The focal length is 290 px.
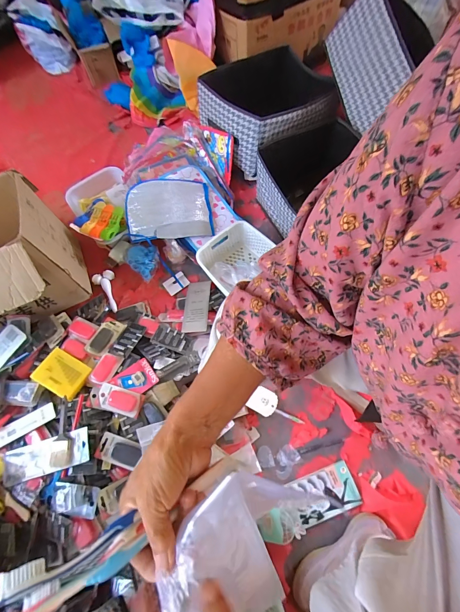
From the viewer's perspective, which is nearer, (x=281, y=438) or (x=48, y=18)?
(x=281, y=438)

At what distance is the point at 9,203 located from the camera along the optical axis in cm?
80.1

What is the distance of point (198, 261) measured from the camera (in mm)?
830

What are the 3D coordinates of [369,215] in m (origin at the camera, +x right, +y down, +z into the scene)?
(0.096, -0.062, 0.198)

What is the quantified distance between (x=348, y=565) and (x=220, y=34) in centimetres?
164.9

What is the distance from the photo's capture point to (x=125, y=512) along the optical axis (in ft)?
0.812

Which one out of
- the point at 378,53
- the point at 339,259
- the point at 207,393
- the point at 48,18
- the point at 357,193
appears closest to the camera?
the point at 357,193

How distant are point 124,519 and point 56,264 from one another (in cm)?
66.6

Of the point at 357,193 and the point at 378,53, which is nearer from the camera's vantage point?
the point at 357,193

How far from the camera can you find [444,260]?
17.5cm

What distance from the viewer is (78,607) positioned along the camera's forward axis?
534 mm

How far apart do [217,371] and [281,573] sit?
1.965 ft

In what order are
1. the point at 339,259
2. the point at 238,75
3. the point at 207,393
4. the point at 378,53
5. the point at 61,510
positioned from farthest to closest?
the point at 238,75 → the point at 378,53 → the point at 61,510 → the point at 207,393 → the point at 339,259

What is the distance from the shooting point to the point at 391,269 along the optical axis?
19.8 centimetres

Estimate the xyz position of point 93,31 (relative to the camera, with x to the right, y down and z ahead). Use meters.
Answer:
(-0.553, -1.118, 1.169)

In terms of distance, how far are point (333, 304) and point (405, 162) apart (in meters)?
0.128

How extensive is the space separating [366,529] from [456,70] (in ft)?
2.405

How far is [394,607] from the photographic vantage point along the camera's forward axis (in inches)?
12.28

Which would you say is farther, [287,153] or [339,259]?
[287,153]

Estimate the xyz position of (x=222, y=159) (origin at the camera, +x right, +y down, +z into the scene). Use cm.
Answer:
(-2.6, -49.7, 97.2)

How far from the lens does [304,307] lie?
289mm

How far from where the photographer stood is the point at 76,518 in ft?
1.981

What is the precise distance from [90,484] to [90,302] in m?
0.481
